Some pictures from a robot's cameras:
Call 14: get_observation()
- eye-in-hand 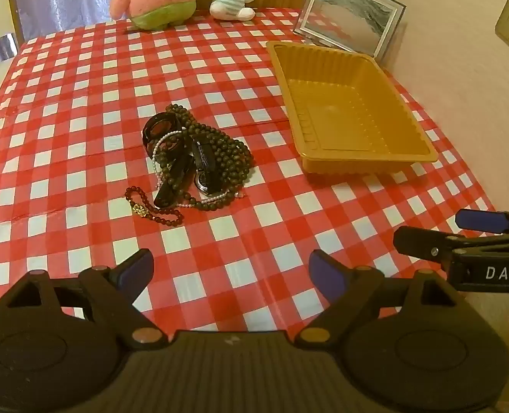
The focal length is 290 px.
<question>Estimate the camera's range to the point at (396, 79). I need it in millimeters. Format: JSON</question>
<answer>{"result_mm": 557}</answer>
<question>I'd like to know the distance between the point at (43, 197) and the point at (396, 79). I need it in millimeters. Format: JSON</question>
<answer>{"result_mm": 711}</answer>
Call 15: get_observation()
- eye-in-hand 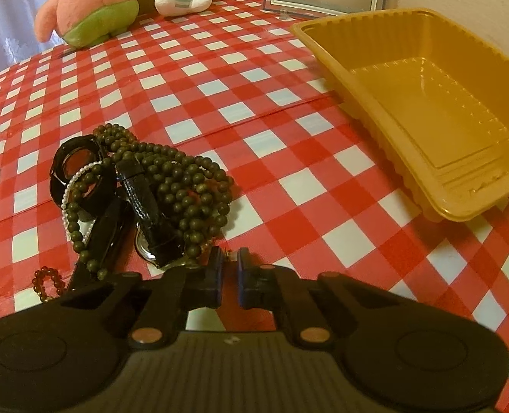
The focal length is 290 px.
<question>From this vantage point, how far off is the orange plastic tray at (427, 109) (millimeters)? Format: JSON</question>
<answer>{"result_mm": 254}</answer>
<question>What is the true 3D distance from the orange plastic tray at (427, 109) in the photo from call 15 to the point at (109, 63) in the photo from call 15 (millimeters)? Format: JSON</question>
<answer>{"result_mm": 422}</answer>
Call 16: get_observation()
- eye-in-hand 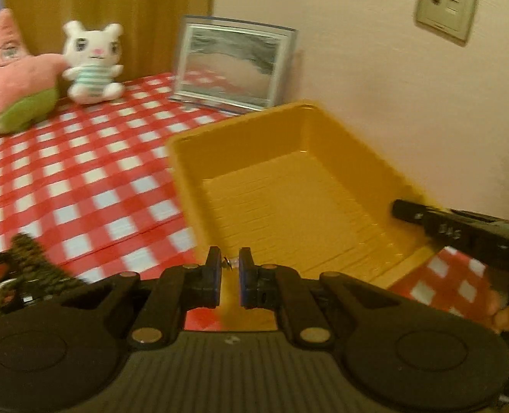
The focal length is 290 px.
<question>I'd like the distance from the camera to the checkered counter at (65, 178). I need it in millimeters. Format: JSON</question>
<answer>{"result_mm": 331}</answer>
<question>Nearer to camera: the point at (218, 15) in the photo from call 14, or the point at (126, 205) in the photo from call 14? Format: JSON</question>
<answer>{"result": "point at (126, 205) in the photo from call 14"}</answer>
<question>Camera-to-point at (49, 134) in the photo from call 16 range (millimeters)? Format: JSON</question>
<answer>{"result_mm": 397}</answer>
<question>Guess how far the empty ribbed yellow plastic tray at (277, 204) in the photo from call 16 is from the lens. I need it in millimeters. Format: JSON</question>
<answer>{"result_mm": 335}</answer>
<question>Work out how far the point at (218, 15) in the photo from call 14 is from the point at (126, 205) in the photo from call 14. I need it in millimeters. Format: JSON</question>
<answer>{"result_mm": 500}</answer>
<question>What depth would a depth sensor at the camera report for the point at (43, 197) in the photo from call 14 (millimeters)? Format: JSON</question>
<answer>{"result_mm": 284}</answer>
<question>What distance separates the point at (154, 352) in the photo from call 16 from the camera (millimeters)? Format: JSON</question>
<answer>{"result_mm": 55}</answer>
